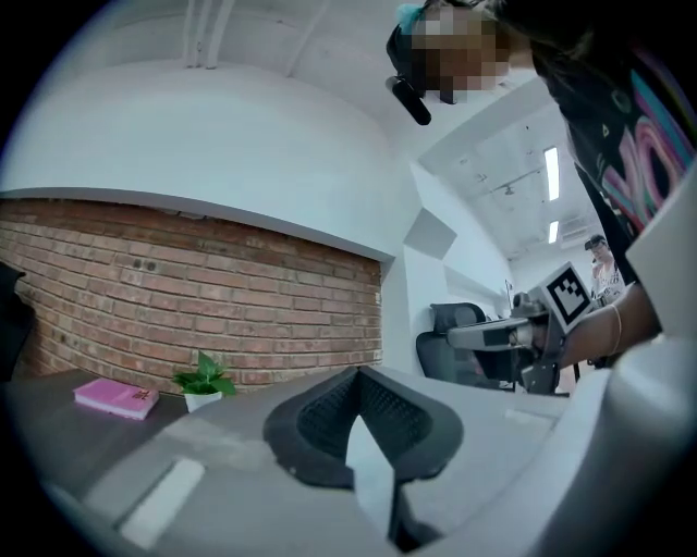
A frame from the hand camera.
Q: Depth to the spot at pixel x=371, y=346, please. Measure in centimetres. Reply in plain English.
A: The depth is 80 cm.
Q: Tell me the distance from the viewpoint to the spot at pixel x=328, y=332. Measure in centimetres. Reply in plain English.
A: I'd estimate 70 cm.
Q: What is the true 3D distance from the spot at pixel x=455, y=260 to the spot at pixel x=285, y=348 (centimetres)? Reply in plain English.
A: 132 cm
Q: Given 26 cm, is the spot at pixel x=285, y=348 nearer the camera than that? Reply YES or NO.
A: NO.
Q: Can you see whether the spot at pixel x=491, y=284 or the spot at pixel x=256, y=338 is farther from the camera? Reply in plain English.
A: My answer is the spot at pixel x=491, y=284.
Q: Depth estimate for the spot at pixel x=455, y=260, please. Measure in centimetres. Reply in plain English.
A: It's 119 cm away.
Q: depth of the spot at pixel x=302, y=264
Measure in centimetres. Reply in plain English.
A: That's 71 cm.
